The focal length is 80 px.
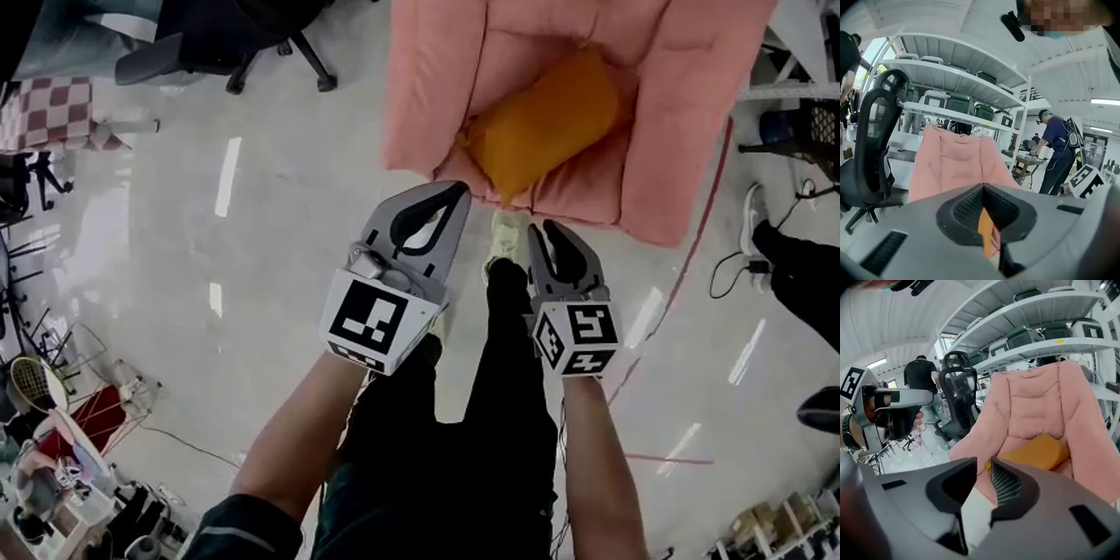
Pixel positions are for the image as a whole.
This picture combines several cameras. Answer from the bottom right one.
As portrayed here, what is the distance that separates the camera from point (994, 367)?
121.4cm

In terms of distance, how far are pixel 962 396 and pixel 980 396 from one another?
0.327 meters

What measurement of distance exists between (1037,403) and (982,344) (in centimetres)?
133.2

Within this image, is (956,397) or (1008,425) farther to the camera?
(956,397)

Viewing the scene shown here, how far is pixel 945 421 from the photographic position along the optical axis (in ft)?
4.207

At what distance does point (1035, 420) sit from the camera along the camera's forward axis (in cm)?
46.7

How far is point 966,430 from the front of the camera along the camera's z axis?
2.573 feet

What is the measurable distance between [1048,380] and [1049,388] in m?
0.051

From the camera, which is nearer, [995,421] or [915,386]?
[995,421]

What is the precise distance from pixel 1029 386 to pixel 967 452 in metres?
0.540

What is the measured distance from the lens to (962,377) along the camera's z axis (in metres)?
0.678

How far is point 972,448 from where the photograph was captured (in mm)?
334

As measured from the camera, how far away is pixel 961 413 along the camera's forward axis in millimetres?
750

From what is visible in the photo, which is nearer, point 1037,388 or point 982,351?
point 1037,388

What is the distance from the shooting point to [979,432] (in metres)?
0.394

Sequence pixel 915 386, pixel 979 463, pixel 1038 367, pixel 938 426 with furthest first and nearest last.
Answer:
1. pixel 915 386
2. pixel 938 426
3. pixel 1038 367
4. pixel 979 463

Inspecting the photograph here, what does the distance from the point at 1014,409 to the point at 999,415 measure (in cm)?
13.5

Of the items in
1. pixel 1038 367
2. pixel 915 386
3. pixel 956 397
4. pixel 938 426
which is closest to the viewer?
pixel 1038 367

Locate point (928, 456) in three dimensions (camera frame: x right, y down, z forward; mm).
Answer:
(-953, 677, 1327)

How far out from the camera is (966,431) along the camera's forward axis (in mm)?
787

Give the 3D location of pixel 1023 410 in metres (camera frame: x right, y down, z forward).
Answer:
(0.296, -0.064, 0.511)

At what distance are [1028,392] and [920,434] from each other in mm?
1475

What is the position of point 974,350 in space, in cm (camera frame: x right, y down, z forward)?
(-10.9, -124.7, 123.1)
